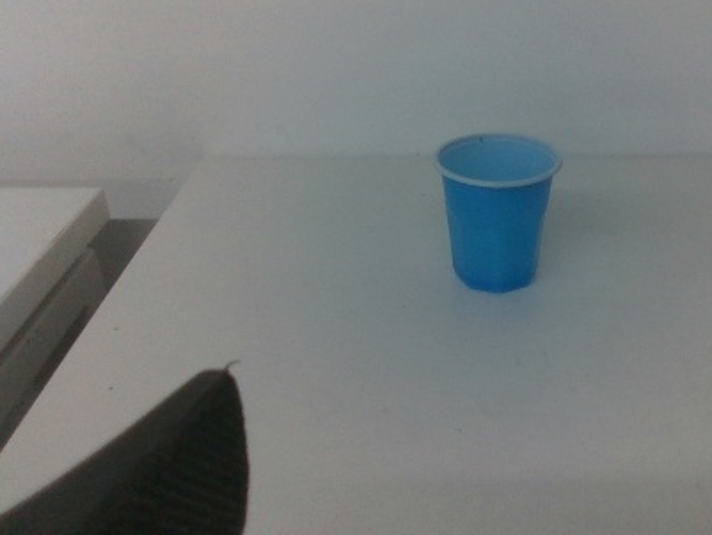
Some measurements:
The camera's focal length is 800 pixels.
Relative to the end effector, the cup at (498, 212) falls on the right.
